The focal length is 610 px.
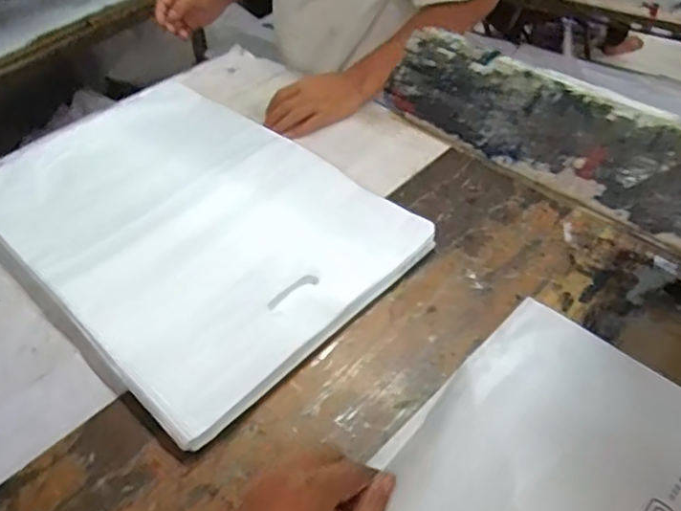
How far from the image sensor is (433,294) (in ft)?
2.23

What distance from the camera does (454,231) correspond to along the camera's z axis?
2.437ft

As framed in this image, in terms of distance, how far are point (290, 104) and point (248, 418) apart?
49.0 cm

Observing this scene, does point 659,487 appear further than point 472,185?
No

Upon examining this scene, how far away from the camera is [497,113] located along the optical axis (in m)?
0.21

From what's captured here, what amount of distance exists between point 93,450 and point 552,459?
417 millimetres

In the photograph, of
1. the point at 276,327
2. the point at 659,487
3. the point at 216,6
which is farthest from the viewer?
the point at 216,6

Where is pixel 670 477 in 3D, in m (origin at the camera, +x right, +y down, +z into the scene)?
(0.283, 0.191, 0.531)

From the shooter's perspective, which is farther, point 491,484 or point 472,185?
point 472,185

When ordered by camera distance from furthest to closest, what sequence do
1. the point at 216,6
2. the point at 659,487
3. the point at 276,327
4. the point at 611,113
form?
the point at 216,6 > the point at 276,327 > the point at 659,487 > the point at 611,113

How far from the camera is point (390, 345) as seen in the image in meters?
0.63

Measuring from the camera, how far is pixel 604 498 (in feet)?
1.71

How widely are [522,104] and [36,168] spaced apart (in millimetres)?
752

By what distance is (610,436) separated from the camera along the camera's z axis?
560 millimetres

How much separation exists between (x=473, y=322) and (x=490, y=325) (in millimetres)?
17

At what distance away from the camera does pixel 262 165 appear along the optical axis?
0.80m

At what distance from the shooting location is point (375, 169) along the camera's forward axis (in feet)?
2.75

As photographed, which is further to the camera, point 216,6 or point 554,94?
point 216,6

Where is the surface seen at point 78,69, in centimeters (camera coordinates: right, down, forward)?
(-64.4, -45.8, 148.2)

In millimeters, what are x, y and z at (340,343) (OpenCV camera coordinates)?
(-1, 92, 641)

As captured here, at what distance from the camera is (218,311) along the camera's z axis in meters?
0.64

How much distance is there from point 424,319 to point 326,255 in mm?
129

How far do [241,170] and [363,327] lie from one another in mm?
287
